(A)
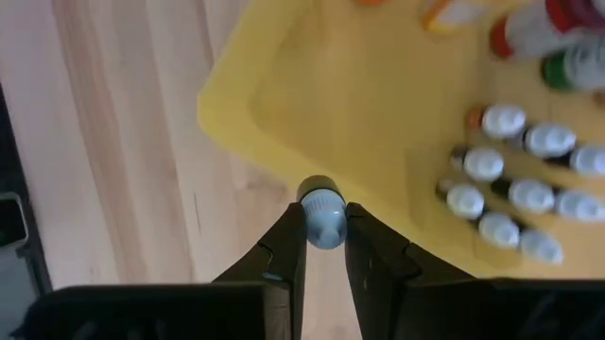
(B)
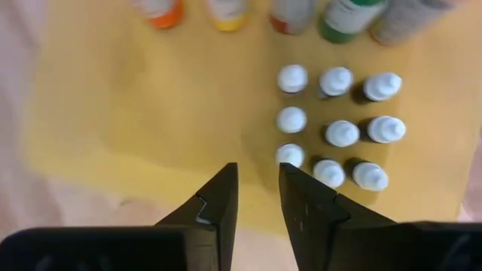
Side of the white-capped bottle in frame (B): right.
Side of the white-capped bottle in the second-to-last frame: right.
